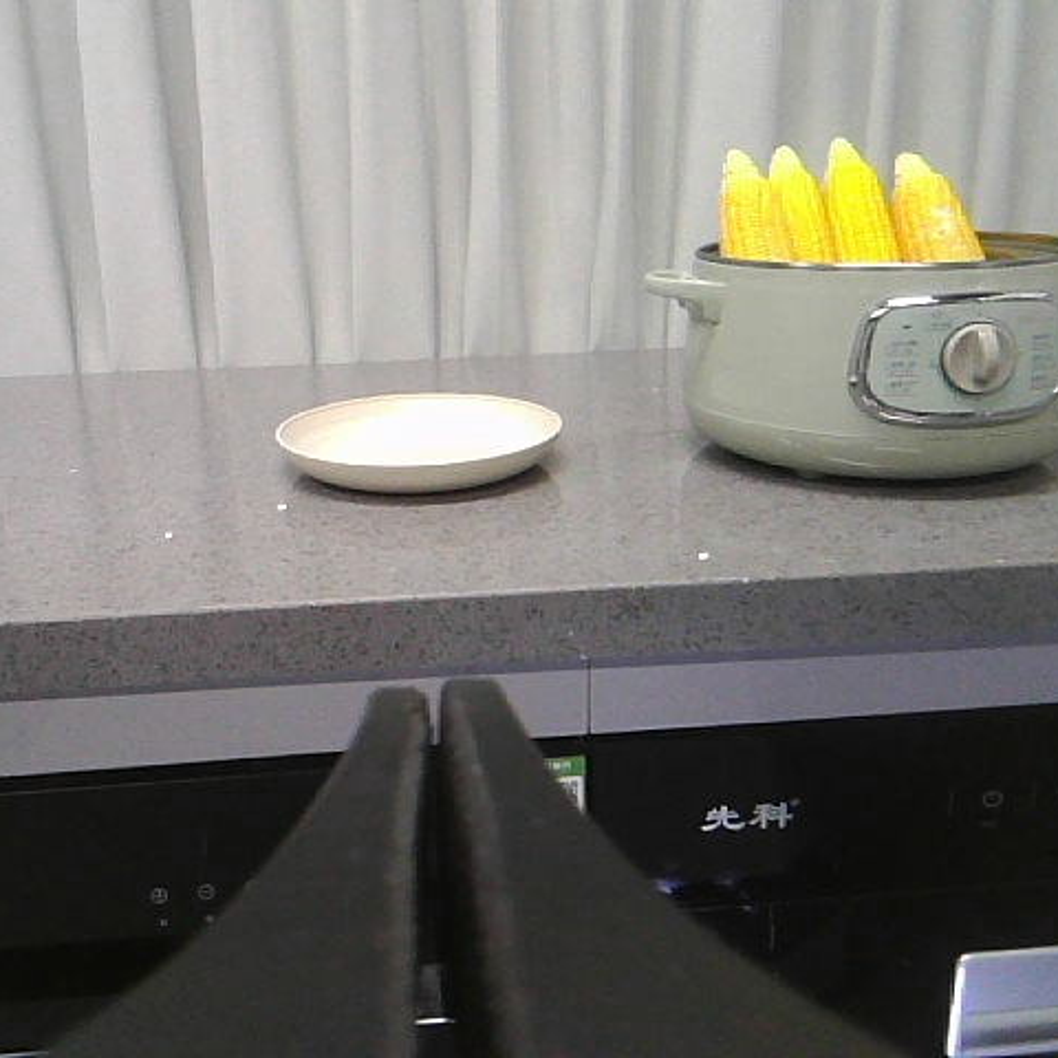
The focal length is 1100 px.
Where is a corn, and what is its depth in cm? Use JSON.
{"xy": [931, 225], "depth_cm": 75.8}
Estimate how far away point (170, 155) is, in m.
1.09
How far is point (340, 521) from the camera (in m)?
0.65
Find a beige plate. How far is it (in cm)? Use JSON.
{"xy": [393, 441], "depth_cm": 80.0}
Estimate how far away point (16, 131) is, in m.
1.08
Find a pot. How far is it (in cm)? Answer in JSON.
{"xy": [838, 369], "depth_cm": 63.6}
